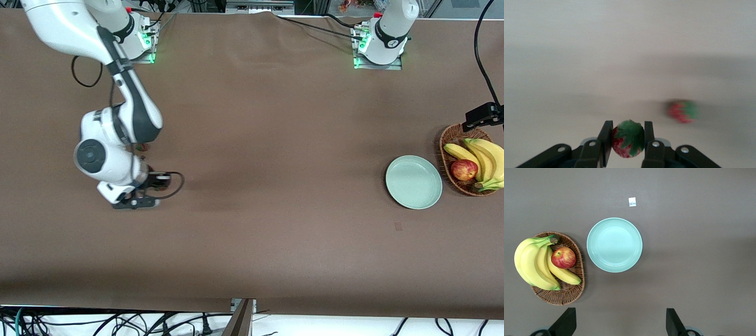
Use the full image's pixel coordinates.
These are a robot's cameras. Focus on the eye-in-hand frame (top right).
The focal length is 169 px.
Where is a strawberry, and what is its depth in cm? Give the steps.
Location: (628, 139)
Opposite edges: (628, 120), (628, 157)
Apparent size = 157 - 120 = 37 px
Actual size ≈ 3.1 cm
Distance from the camera = focal length * actual size / apparent size = 169 * 3.1 / 37 = 14.2 cm
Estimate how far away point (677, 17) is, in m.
0.229
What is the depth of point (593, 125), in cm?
27.8
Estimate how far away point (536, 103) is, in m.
0.281
